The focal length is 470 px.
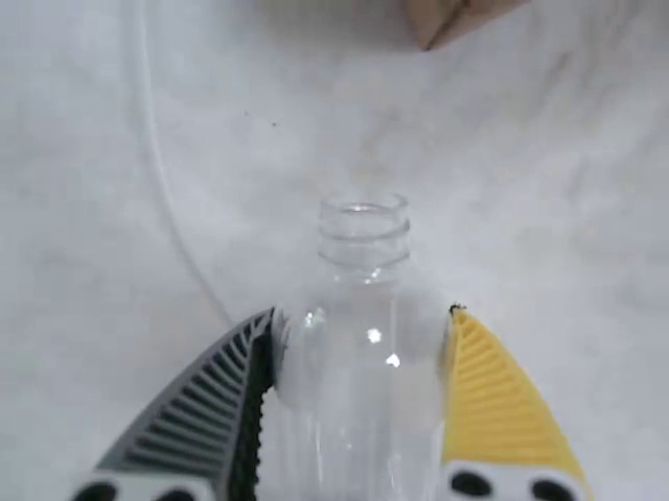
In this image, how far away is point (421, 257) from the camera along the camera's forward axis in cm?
13.1

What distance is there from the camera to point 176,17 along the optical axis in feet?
0.402

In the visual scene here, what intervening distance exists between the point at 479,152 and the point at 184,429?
0.312 feet

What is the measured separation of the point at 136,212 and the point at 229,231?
28 millimetres

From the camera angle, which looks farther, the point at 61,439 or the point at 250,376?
the point at 61,439

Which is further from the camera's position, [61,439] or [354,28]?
[61,439]

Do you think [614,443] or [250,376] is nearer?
[250,376]

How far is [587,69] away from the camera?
0.116 m

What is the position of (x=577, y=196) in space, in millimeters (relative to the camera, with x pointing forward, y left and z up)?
(124, -63, 14)

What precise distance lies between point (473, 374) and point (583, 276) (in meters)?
0.050

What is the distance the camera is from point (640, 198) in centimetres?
12.3

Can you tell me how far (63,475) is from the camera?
16.6 centimetres

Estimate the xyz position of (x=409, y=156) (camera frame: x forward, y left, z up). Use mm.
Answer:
(126, -19, 26)

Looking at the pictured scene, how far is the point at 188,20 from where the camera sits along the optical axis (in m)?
0.122

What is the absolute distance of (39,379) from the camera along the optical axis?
0.513ft

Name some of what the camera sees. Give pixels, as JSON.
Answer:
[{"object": "clear bottle", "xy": [363, 243]}, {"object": "cardboard box", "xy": [448, 17]}]

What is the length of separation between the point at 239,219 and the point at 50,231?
0.058m

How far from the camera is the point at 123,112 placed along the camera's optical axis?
0.130 metres
